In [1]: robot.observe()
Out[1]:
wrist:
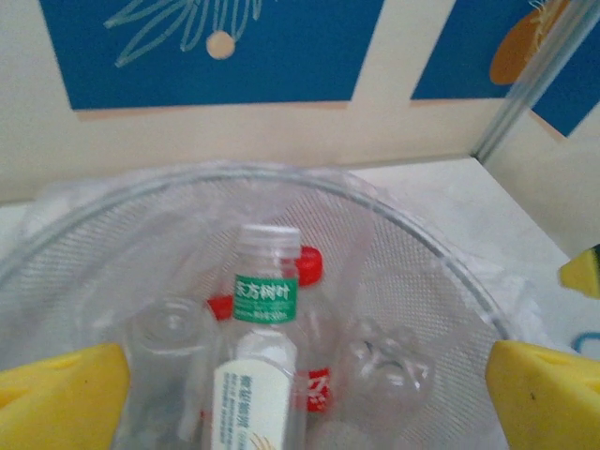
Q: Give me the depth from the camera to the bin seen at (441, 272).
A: 0.222 metres
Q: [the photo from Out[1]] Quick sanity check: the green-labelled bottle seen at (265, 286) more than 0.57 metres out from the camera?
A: no
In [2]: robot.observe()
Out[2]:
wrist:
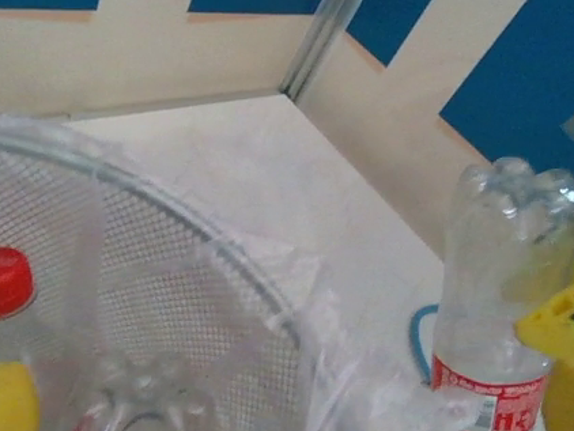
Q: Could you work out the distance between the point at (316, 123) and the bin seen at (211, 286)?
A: 0.744 metres
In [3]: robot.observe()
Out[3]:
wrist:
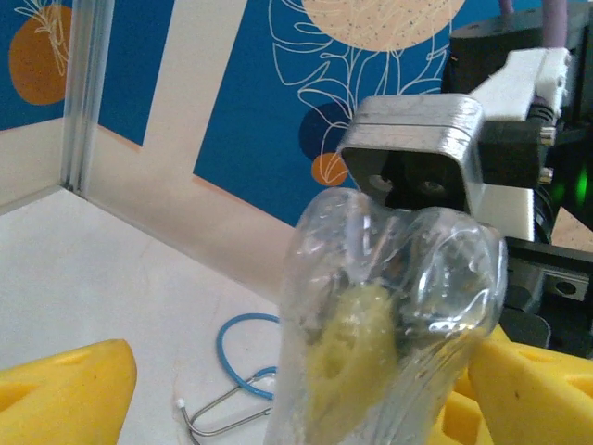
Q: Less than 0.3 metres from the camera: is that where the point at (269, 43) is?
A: no
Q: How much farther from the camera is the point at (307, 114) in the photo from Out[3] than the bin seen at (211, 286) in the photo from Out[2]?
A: 0.374 metres
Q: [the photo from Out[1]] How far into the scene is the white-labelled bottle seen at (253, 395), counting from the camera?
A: 0.214 metres
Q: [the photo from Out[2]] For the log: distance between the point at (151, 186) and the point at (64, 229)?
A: 0.043 metres
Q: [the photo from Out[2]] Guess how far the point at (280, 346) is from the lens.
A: 0.203 metres
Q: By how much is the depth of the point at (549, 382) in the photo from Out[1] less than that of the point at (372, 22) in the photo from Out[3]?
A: 0.447 metres
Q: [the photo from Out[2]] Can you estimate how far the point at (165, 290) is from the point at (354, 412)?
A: 0.100 metres
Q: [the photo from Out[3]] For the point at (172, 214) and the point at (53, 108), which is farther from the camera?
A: the point at (172, 214)
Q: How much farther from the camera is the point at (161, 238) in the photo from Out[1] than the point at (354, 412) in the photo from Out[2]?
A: 0.044 metres
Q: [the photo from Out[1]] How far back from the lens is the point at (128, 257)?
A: 0.213 metres
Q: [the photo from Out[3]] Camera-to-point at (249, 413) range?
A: 0.497 metres
